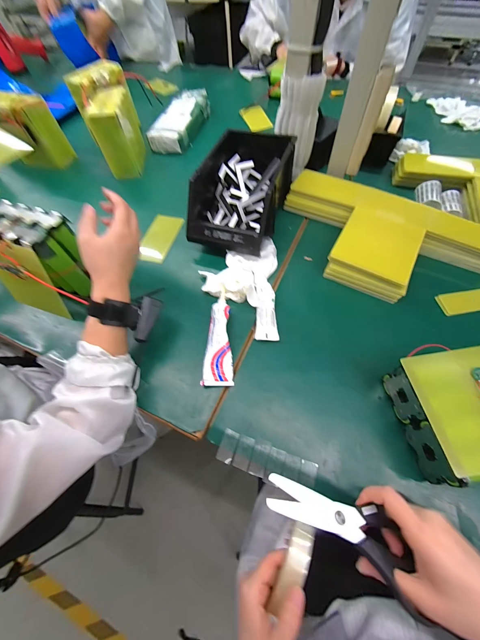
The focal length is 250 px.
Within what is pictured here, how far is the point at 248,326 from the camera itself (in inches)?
17.59

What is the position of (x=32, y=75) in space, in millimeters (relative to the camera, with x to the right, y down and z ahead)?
(-927, -1092, 1109)

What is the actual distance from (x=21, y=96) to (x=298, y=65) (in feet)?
2.159

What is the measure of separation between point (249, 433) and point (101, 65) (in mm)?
972

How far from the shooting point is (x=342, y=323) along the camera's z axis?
1.401 feet

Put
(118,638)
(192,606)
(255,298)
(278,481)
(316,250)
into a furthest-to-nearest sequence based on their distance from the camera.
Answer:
1. (192,606)
2. (118,638)
3. (316,250)
4. (255,298)
5. (278,481)

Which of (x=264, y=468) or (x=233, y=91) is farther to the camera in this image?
(x=233, y=91)

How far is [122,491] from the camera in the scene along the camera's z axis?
79.8 cm

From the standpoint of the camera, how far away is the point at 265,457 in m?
0.339

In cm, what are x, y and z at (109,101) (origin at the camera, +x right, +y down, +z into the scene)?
(-29.7, -49.5, 56.4)

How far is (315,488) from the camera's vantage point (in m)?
0.318

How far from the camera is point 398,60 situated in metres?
0.871

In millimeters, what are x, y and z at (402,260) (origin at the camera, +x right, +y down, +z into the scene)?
(281, -103, 430)

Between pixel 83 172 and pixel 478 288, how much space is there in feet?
3.438

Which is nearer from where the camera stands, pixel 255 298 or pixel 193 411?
pixel 193 411

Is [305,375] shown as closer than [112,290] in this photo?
No

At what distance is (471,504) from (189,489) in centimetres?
93.7

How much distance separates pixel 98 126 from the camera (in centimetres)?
55.9

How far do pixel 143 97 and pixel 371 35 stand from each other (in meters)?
0.707

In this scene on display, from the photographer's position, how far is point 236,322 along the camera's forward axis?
453mm

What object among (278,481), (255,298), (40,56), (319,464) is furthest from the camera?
(40,56)

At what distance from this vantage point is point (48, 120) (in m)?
0.639

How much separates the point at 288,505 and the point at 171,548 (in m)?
0.989
